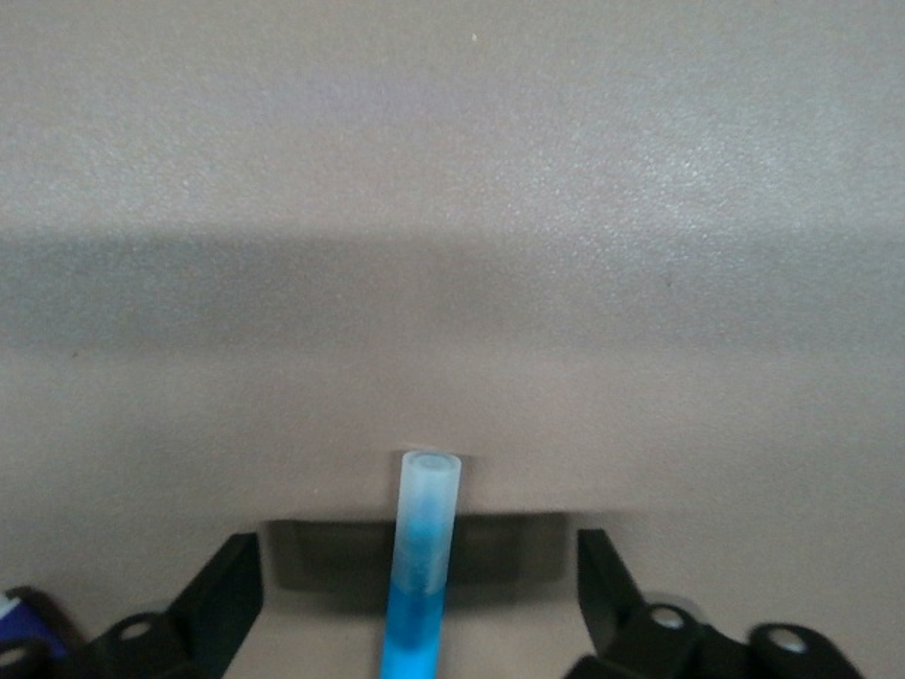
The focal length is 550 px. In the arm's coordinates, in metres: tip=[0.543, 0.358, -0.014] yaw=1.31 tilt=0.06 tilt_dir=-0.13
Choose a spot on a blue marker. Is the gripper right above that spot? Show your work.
Blue marker: pixel (429, 487)
Where the gripper would land: (419, 540)
Error right in the picture ≈ 0.004 m
Error up in the picture ≈ 0.024 m
Picture right, in the arm's axes = (cos(yaw), sin(yaw)) = (cos(1.31), sin(1.31)) = (0.258, 0.966)
Picture up, in the arm's axes = (-sin(yaw), cos(yaw)) = (-0.966, 0.258)
Move = error right × picture right + error up × picture up = 0.004 × (0.258, 0.966) + 0.024 × (-0.966, 0.258) = (-0.022, 0.010) m
Goal = tip + move = (0.543, 0.358) + (-0.022, 0.010) = (0.521, 0.368) m
Distance to move = √((-0.022)² + 0.010²) = 0.024 m
Lined up (within 0.02 m)? 0.024 ≥ 0.02, so no
